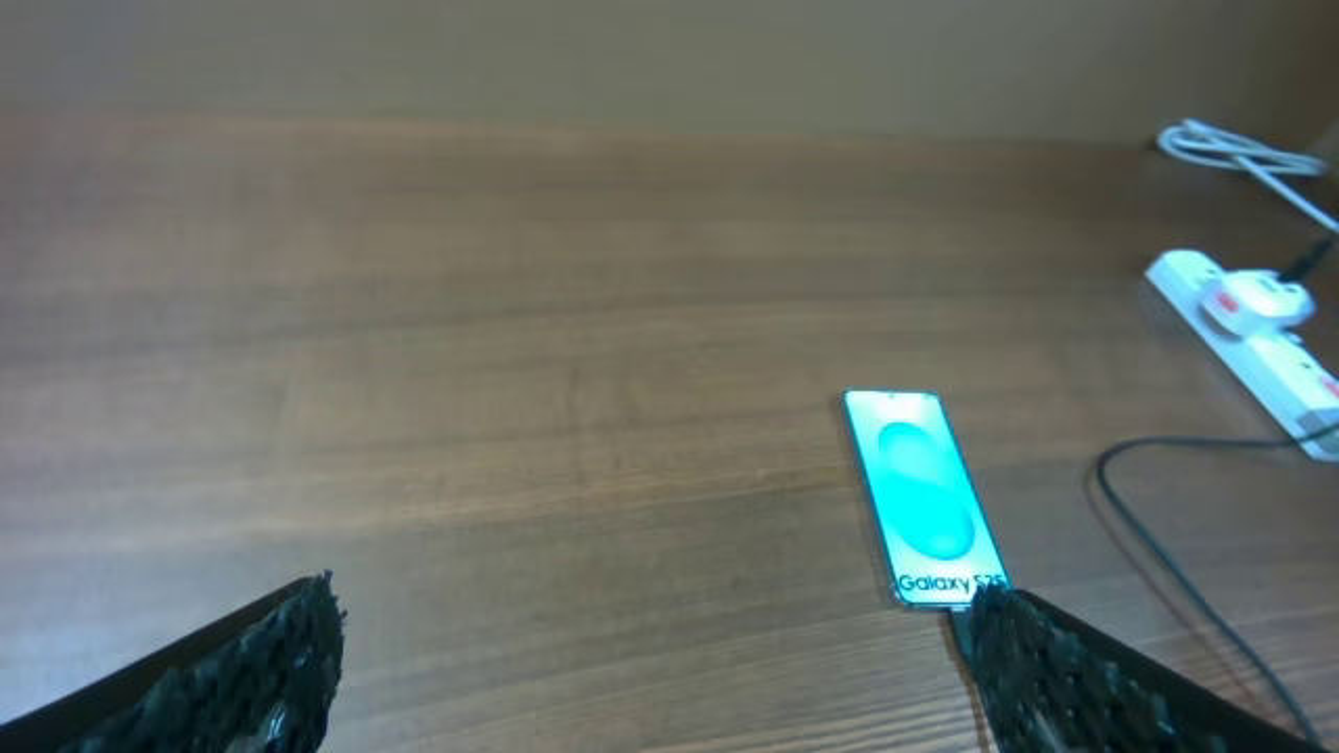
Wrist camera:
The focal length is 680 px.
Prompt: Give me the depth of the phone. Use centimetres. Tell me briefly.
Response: Depth: 38.3 centimetres.

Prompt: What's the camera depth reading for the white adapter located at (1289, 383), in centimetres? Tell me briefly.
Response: Looks like 50.8 centimetres.

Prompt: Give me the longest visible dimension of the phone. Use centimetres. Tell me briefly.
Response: I'd guess 14.3 centimetres.

